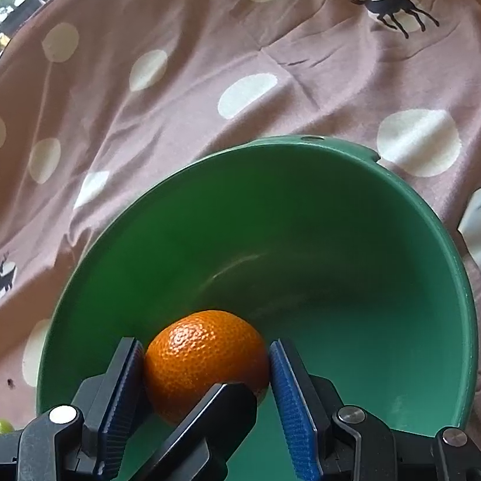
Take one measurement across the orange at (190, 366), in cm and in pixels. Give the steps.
True size ~ 4.1 cm
Edge pixels: (145, 380), (265, 344)
Size in the image = sqrt((265 - 145)**2 + (380 - 344)**2) = 125 px
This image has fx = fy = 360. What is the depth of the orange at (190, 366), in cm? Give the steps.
Depth = focal length * true size / size in the image = 360 * 4.1 / 125 = 11.8 cm
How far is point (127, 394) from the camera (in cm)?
9.6
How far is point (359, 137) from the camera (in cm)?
24.4
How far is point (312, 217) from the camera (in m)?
0.191
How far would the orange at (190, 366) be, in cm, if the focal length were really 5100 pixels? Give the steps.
Depth = focal length * true size / size in the image = 5100 * 4.1 / 125 = 167.3 cm
